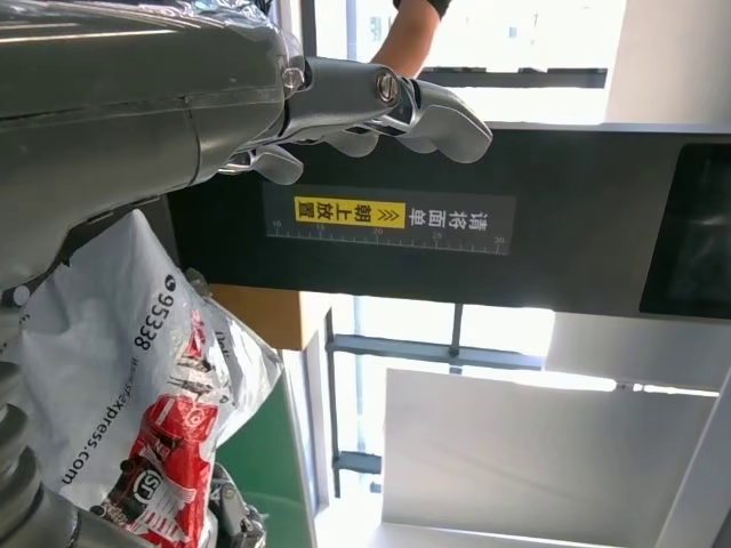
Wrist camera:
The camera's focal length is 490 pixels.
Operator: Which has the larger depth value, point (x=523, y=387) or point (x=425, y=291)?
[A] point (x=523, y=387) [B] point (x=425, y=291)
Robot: A
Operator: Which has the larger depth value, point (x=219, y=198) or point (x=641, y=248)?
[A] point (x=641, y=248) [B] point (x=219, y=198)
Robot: B
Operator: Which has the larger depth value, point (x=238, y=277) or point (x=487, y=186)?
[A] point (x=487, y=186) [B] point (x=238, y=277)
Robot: B
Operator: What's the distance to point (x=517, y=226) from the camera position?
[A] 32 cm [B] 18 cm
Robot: A
